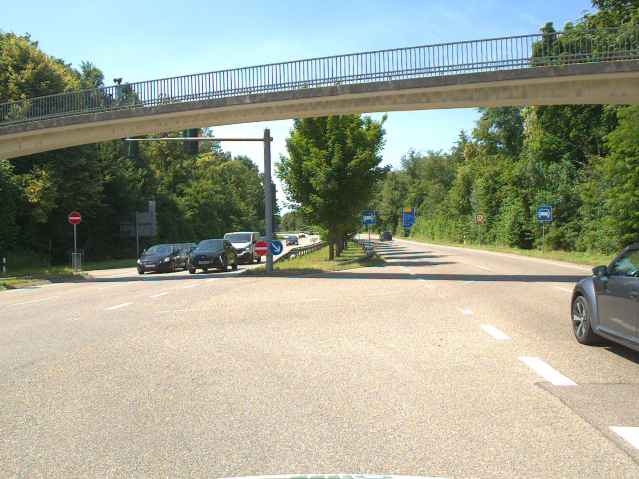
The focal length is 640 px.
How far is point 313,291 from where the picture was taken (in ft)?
58.6

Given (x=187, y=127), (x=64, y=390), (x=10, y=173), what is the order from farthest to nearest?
1. (x=10, y=173)
2. (x=187, y=127)
3. (x=64, y=390)

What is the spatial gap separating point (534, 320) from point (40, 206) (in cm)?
3746

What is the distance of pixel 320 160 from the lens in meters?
31.8

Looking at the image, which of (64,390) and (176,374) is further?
(176,374)

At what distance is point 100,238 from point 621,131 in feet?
138

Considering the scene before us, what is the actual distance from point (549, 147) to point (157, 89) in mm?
27081

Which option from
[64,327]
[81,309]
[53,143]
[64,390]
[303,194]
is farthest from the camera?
[303,194]

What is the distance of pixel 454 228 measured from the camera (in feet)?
252

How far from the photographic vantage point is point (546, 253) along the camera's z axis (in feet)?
122

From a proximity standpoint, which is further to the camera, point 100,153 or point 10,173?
point 100,153

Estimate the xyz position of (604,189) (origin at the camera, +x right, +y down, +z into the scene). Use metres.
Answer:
(15.38, -2.61, 35.12)

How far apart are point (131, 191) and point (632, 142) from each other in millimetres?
40046

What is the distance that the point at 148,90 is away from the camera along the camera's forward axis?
2465 cm

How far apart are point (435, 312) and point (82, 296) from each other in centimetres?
1167

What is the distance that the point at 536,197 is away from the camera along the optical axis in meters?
41.6

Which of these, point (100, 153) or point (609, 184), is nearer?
point (609, 184)

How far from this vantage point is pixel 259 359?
26.9 feet

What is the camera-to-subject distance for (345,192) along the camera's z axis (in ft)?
111

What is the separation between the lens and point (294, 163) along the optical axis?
3336 centimetres

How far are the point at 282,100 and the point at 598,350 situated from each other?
1587cm

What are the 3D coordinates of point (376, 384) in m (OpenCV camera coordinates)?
(0.60, 1.46, 6.79)

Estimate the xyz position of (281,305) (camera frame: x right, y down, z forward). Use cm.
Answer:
(-85, 141, 1439)
